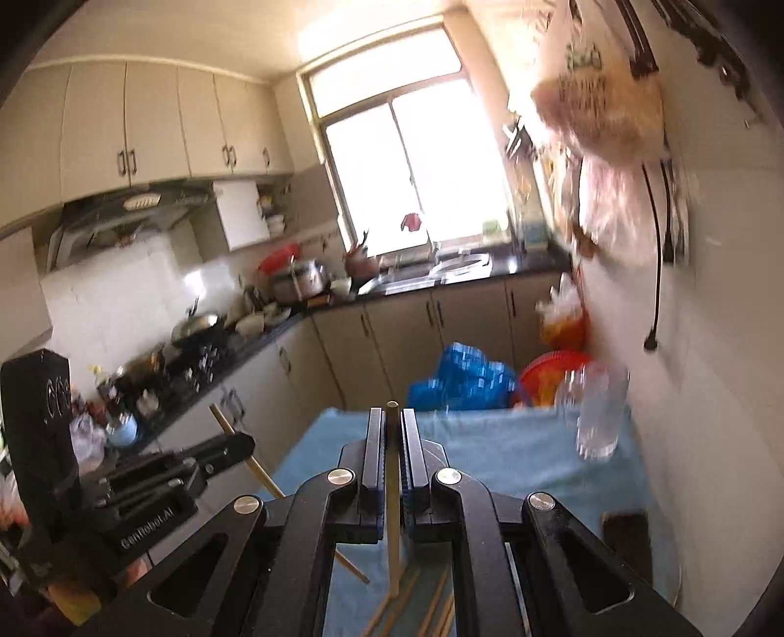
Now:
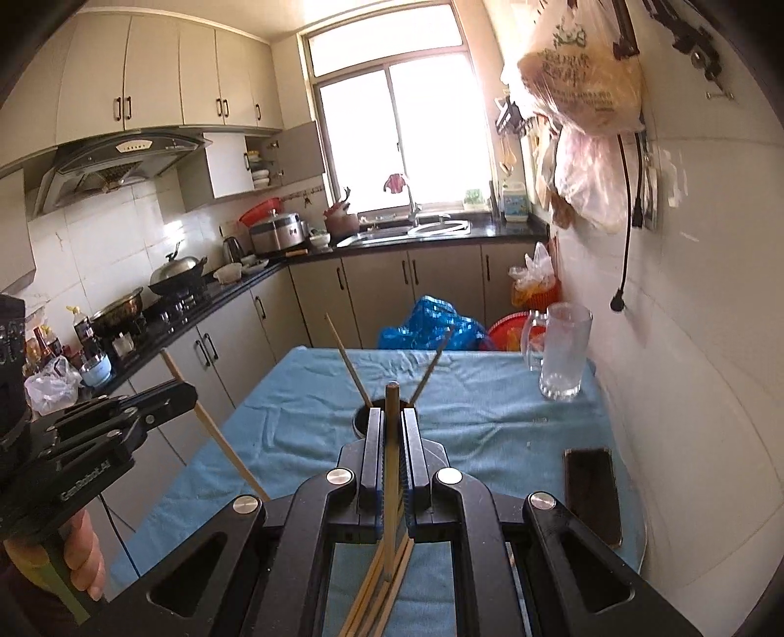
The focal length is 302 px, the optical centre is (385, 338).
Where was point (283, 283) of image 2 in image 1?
[308, 333]
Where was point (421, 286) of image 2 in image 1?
[447, 328]
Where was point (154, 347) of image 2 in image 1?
[182, 405]
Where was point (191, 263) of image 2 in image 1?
[213, 319]
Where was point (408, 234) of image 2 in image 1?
[429, 274]
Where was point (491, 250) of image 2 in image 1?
[515, 286]
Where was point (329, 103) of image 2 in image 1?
[336, 143]
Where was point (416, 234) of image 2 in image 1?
[438, 274]
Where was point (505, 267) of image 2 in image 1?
[531, 302]
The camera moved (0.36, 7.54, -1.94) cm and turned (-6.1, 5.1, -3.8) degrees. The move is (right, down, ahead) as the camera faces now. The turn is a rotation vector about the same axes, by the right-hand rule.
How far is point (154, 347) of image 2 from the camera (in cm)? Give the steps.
In image 1: (182, 405)
Lens distortion: too large to triangulate
Depth ≈ 88.2 cm
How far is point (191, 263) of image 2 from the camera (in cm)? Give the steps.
In image 1: (213, 319)
Lens distortion: too large to triangulate
Depth ≈ 119.7 cm
